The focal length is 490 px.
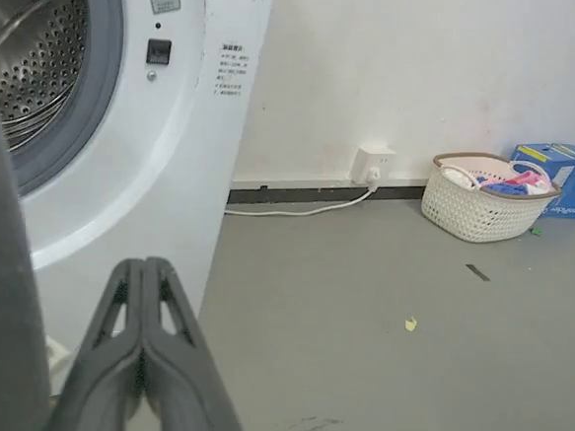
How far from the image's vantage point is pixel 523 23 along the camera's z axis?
4.383 feet

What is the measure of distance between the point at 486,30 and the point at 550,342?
0.725 m

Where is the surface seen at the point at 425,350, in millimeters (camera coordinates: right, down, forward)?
(243, 248, 952)

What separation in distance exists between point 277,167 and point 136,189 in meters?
0.780

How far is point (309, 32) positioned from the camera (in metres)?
1.096

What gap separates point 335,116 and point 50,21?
72.5 cm

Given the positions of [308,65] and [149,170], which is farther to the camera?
[308,65]

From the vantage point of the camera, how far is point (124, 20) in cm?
41.2

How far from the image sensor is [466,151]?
1502 millimetres

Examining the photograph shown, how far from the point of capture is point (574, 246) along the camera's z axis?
149.7cm

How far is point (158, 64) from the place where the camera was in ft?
1.457

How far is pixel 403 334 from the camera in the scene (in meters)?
0.976

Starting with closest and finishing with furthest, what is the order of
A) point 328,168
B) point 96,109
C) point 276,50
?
point 96,109, point 276,50, point 328,168

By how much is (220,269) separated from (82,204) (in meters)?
0.539

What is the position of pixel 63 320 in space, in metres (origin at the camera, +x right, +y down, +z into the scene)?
(-0.258, 0.123, 0.519)

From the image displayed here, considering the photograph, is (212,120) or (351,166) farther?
(351,166)

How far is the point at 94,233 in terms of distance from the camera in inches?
19.05

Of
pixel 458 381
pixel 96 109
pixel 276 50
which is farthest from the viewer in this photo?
pixel 276 50

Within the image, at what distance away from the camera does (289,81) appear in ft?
3.733

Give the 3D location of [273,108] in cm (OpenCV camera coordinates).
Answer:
(-3.5, -24.3, 115.4)

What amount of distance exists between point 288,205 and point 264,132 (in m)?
0.224

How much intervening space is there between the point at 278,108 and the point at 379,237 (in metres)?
0.406

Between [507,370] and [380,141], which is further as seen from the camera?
[380,141]
